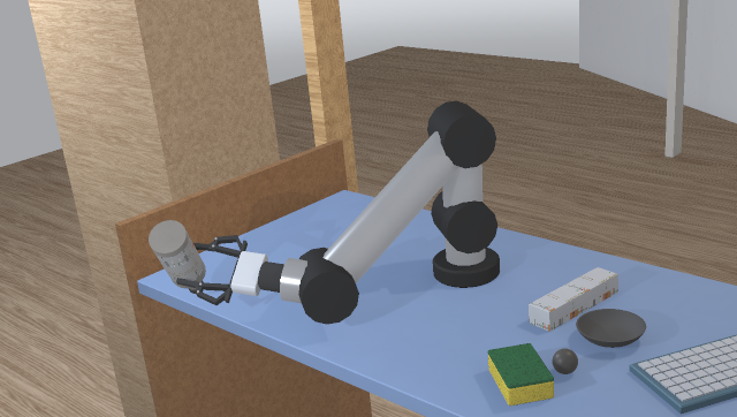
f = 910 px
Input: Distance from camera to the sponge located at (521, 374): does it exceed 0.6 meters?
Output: yes
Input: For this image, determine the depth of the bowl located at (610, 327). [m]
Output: 1.50 meters
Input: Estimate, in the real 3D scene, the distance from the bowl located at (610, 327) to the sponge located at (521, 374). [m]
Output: 0.25 meters
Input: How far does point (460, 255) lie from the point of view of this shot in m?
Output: 1.70 meters
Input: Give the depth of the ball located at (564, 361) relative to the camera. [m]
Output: 1.37 meters
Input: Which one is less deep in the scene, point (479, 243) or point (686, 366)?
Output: point (686, 366)
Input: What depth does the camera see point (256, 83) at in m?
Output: 2.25 meters
